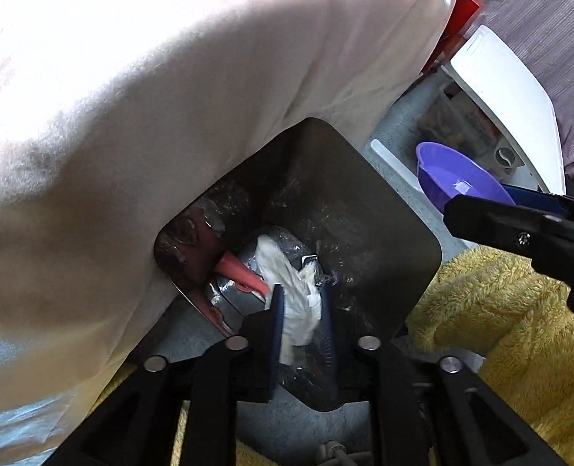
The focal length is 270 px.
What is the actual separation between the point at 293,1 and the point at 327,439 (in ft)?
1.768

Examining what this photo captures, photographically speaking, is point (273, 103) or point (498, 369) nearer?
point (273, 103)

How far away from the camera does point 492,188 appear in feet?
0.445

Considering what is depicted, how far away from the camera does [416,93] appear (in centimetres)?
62.4

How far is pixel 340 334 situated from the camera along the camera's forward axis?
0.290 feet

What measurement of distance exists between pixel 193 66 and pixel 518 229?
0.116 m

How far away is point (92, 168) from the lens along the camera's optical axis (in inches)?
2.26

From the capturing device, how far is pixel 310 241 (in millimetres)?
376

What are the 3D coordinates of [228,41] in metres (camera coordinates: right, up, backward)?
(-0.018, 0.055, -0.062)

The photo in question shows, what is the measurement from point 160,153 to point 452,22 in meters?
0.761

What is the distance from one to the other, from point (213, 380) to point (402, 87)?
295mm

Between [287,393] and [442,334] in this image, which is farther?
[287,393]

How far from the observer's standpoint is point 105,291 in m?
0.122

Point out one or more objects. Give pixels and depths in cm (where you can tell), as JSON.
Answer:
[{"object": "black trash bin", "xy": [391, 214], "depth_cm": 25.2}, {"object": "crumpled white tissue", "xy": [299, 301]}, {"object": "yellow fluffy blanket", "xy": [499, 314], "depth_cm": 22.7}, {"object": "orange-red scrap", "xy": [239, 271], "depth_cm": 36.7}]

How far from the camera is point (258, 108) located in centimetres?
11.9

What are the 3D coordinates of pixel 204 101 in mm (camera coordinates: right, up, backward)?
(-28, 44, -79)

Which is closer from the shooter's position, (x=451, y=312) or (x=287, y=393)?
(x=451, y=312)

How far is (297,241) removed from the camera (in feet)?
1.276
